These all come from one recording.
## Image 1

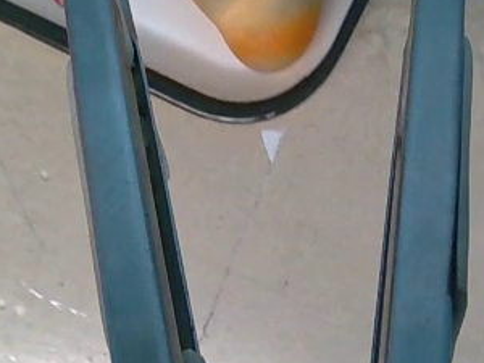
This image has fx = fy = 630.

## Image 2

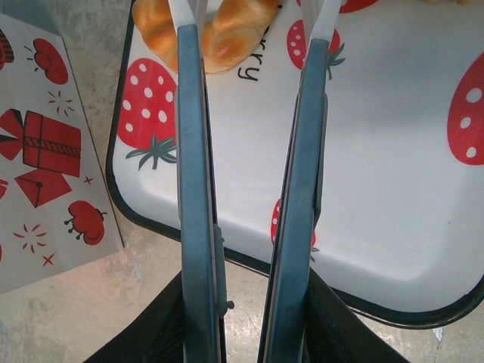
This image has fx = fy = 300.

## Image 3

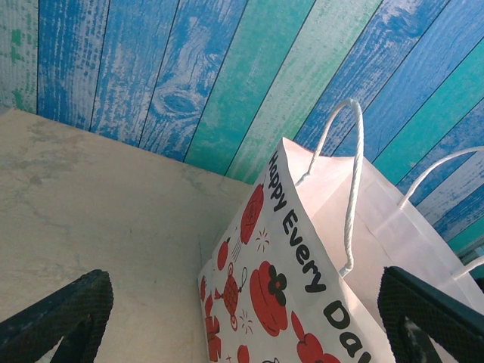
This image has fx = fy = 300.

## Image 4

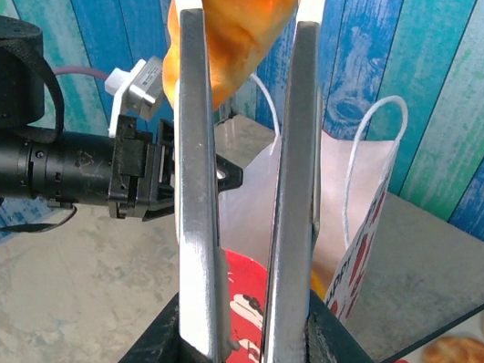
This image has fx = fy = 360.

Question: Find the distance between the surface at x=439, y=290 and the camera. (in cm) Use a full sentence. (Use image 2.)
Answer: The distance from the camera to the surface at x=439, y=290 is 16.7 cm.

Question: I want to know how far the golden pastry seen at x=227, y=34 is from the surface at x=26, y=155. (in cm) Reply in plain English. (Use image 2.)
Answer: Straight-line distance, the golden pastry seen at x=227, y=34 to the surface at x=26, y=155: 16.7 cm.

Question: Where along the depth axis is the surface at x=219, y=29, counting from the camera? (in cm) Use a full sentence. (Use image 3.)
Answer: The depth at the surface at x=219, y=29 is 47.2 cm.

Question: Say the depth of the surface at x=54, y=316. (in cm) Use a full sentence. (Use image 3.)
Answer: The distance from the camera to the surface at x=54, y=316 is 6.8 cm.

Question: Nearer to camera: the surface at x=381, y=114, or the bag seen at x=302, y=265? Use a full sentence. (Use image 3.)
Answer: Out of the surface at x=381, y=114 and the bag seen at x=302, y=265, closest to the camera is the bag seen at x=302, y=265.

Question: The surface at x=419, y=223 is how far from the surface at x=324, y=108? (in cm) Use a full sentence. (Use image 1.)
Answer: The surface at x=324, y=108 and the surface at x=419, y=223 are 18.8 cm apart.

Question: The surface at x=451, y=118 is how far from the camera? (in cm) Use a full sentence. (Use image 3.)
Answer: The surface at x=451, y=118 is at a depth of 58.1 cm.

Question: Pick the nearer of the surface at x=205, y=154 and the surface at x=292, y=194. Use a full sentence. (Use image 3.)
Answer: Of the surface at x=205, y=154 and the surface at x=292, y=194, nearest the camera position is the surface at x=292, y=194.

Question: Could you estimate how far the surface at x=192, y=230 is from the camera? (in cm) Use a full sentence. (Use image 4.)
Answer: Looking through the camera, the surface at x=192, y=230 is about 8.3 cm away.

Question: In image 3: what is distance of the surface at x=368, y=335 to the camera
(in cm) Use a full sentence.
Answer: The range from the camera to the surface at x=368, y=335 is 16.1 cm.

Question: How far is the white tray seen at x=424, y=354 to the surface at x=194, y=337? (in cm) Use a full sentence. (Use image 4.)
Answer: The 3D distance between the white tray seen at x=424, y=354 and the surface at x=194, y=337 comes to 46.3 cm.

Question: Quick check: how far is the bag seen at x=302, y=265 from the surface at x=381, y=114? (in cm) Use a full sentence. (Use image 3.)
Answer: A string stretched from the bag seen at x=302, y=265 to the surface at x=381, y=114 would measure 47.6 cm.

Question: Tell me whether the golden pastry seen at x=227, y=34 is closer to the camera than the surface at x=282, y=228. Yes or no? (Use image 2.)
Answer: No.

